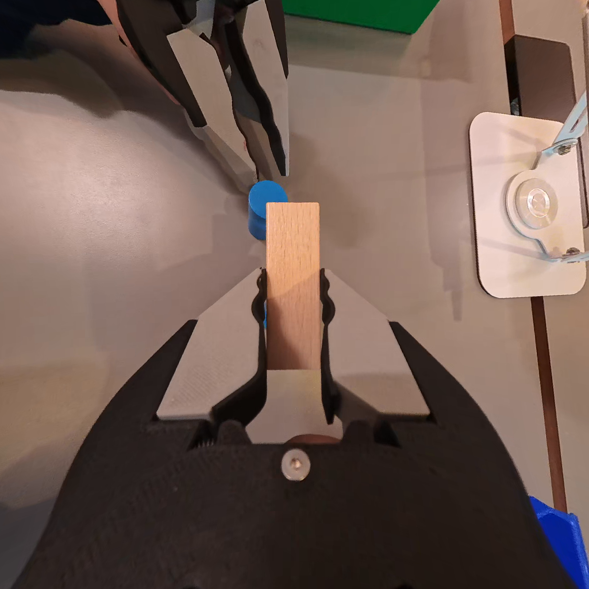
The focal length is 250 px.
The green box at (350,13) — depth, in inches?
10.2 in

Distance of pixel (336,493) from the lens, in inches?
1.8 in

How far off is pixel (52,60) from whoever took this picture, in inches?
8.3 in

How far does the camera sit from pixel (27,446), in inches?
7.8 in

